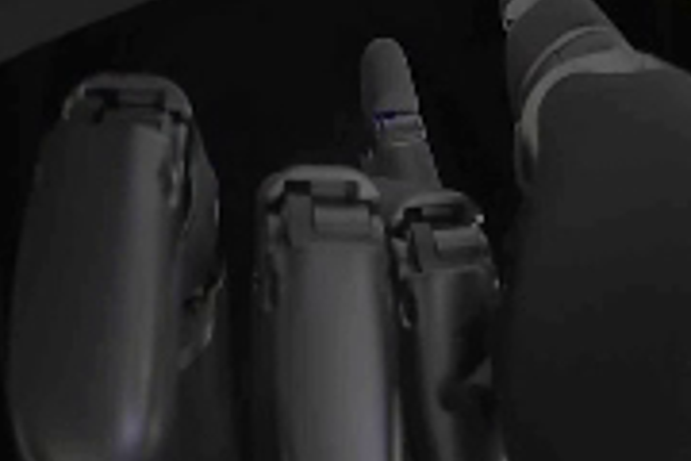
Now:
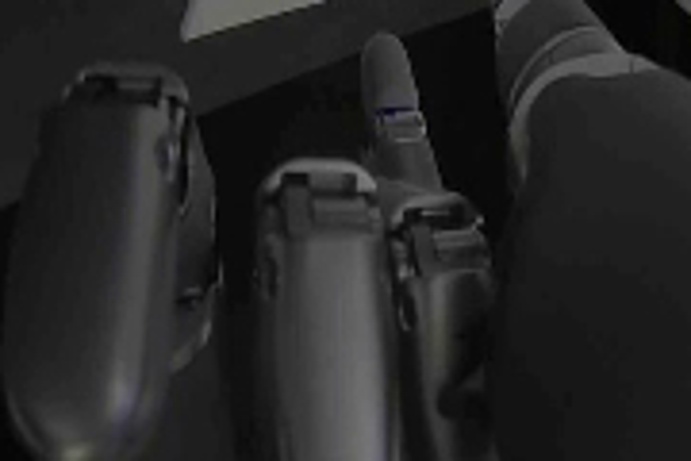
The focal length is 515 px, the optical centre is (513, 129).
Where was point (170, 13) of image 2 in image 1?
out of view
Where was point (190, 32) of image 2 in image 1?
out of view
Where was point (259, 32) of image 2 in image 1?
out of view
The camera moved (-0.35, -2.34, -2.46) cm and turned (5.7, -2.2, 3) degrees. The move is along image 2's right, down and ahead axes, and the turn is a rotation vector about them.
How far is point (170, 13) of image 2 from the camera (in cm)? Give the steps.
Same point in image 1: out of view, so can't triangulate
Estimated depth ≈ 22.9 cm
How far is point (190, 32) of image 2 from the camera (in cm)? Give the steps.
Same point in image 1: out of view, so can't triangulate
Estimated depth ≈ 24.8 cm
